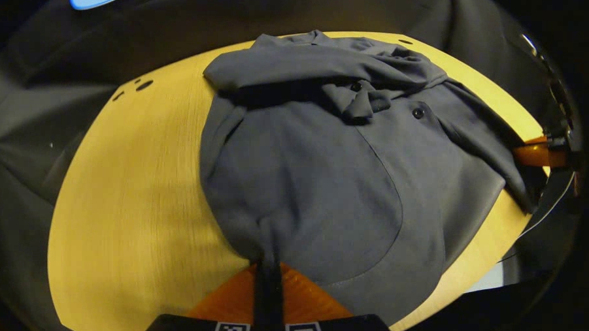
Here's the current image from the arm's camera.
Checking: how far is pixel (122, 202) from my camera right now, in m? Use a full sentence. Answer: In camera coordinates, pixel (122, 202) has a depth of 0.174 m.
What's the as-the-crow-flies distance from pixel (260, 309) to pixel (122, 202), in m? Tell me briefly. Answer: Straight-line distance, pixel (260, 309) to pixel (122, 202): 0.205 m.
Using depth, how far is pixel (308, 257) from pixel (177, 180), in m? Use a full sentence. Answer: The distance separating pixel (308, 257) and pixel (177, 180) is roughly 0.155 m.
